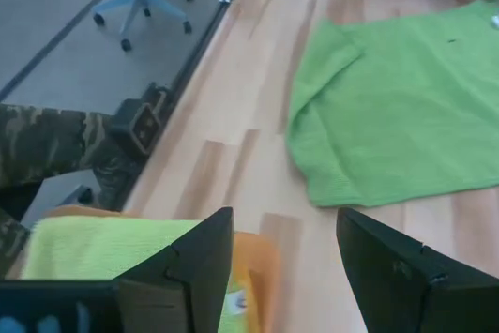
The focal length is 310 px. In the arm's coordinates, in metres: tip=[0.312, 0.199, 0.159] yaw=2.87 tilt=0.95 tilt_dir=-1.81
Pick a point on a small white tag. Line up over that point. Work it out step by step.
Small white tag: at (237, 296)
Spot straight below the gripper: (276, 299)
Error right in the image ≈ -0.028 m
Error up in the image ≈ -0.004 m
Image right, in the arm's axes = (cos(yaw), sin(yaw)) = (cos(2.87), sin(2.87)) = (-0.963, 0.268)
Image up, in the arm's axes = (-sin(yaw), cos(yaw)) = (-0.268, -0.963)
Move = error right × image right + error up × image up = -0.028 × (-0.963, 0.268) + (-0.004) × (-0.268, -0.963) = (0.028, -0.004) m
New position = tip + move = (0.312, 0.199) + (0.028, -0.004) = (0.340, 0.195) m
Length of the move = √(0.028² + (-0.004)²) = 0.028 m
Lined up before moving (within 0.02 m)? 0.028 ≥ 0.02, so no
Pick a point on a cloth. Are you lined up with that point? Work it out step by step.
Cloth: at (422, 112)
Spot straight below the gripper: (276, 299)
Error right in the image ≈ 0.181 m
Error up in the image ≈ 0.212 m
Image right, in the arm's axes = (cos(yaw), sin(yaw)) = (cos(2.87), sin(2.87)) = (-0.963, 0.268)
Image up, in the arm's axes = (-sin(yaw), cos(yaw)) = (-0.268, -0.963)
Move = error right × image right + error up × image up = 0.181 × (-0.963, 0.268) + 0.212 × (-0.268, -0.963) = (-0.231, -0.156) m
New position = tip + move = (0.312, 0.199) + (-0.231, -0.156) = (0.081, 0.043) m
Length of the move = √((-0.231)² + (-0.156)²) = 0.279 m
Lined up (within 0.02 m)? 0.279 ≥ 0.02, so no
